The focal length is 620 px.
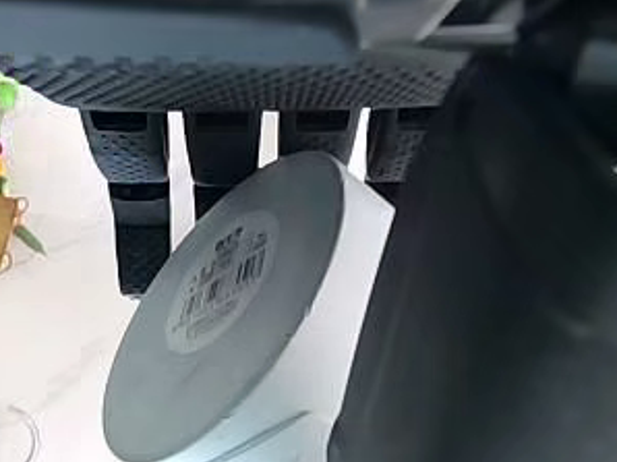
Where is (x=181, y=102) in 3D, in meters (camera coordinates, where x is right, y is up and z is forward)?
(-0.021, 0.021, 0.103)

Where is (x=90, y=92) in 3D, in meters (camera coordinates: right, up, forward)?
(-0.036, 0.023, 0.100)

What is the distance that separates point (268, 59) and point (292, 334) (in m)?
0.04

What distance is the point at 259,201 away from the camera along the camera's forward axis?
4.83 inches

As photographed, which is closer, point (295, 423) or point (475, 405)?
point (475, 405)

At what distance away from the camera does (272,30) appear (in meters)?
0.06

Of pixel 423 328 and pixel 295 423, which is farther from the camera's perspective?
pixel 295 423

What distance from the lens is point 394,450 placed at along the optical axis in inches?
2.41

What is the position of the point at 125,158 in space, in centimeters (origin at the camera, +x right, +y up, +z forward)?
(-4.2, 1.7, 14.2)

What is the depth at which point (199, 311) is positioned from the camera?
4.54 inches

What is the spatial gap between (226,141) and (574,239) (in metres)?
0.11

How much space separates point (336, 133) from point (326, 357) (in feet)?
0.20

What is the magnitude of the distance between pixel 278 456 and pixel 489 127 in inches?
2.40

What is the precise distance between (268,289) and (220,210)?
3.7 centimetres

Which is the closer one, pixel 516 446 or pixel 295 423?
pixel 516 446

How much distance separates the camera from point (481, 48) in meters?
0.07

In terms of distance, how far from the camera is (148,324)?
128 millimetres

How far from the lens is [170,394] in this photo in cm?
10.5

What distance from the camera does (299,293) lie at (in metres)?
0.09

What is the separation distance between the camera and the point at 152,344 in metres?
0.12

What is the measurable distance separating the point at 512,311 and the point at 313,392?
47 mm
